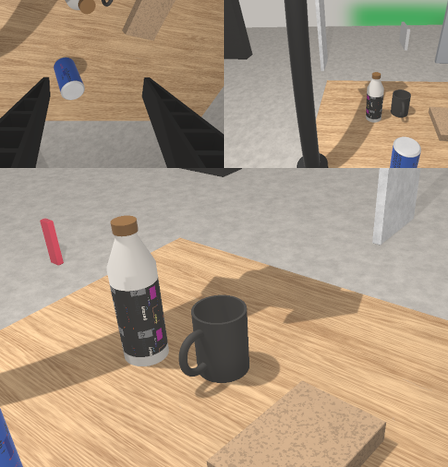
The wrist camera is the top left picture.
How much distance separates the camera from the can @ (x=68, y=79)? Tell me briefly.

About 59.4 cm from the camera.

How long would a straight line from the box @ (x=149, y=11) to the spot at (x=209, y=25) be? Tell me briefly.

Roughly 27.4 cm.

Find the depth of the box @ (x=149, y=11). Tell me briefly.

That's 64.8 cm.

Is the spot at (x=109, y=37) out past 40 cm from the camera? Yes or no?

yes

how far the spot at (x=109, y=37) from the can @ (x=68, y=79)
Tell me briefly.

They're about 19.2 cm apart.

How far into the scene is the spot at (x=128, y=131), counting from the camera? Tell me briefly.

243.2 cm, roughly.

What is the distance between the camera and the spot at (x=52, y=142)? Tell me briefly.

About 211.4 cm from the camera.

